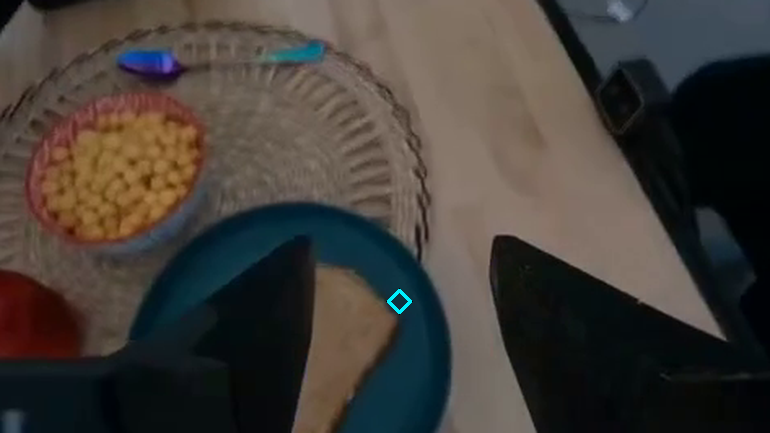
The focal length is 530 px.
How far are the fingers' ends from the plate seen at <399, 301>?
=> 9.8 inches
